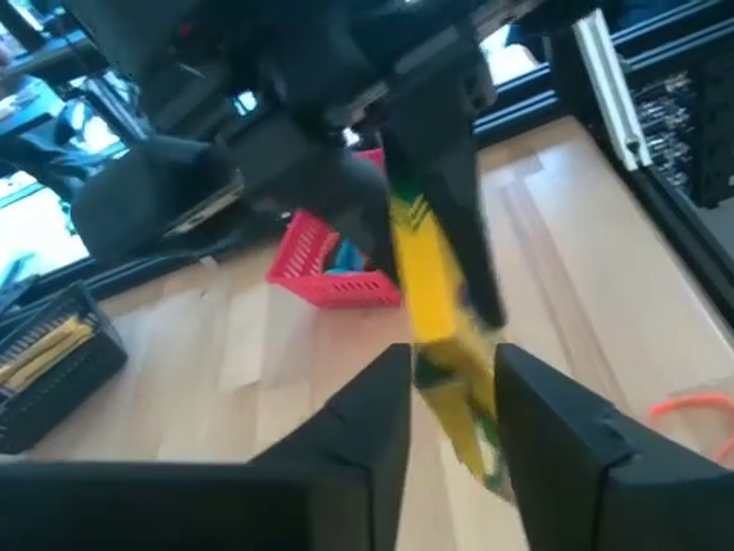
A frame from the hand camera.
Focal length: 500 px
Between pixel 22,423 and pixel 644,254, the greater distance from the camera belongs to pixel 22,423.
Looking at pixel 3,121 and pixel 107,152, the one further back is pixel 107,152.
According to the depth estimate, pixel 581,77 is 428 mm from the camera.
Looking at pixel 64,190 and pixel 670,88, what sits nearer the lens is pixel 670,88.
